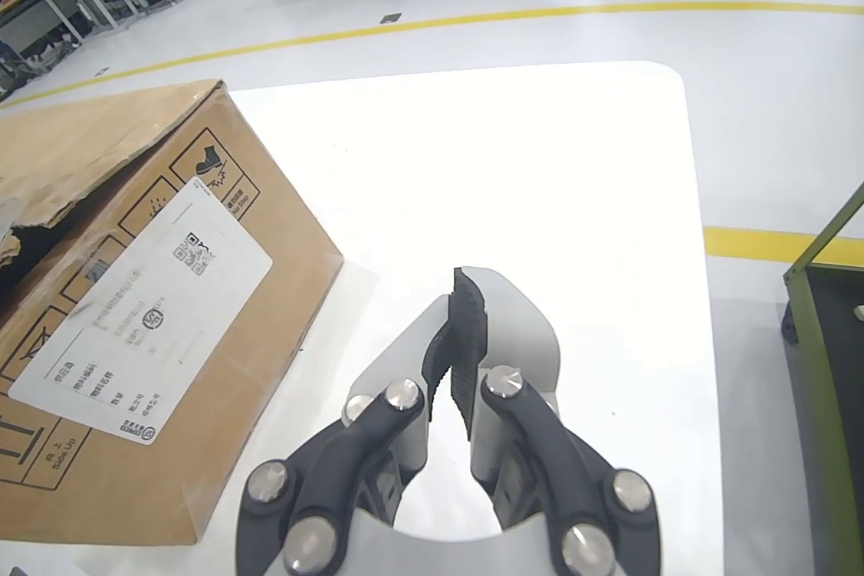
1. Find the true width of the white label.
about 7.4 cm
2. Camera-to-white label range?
about 18.1 cm
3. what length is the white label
about 13.2 cm
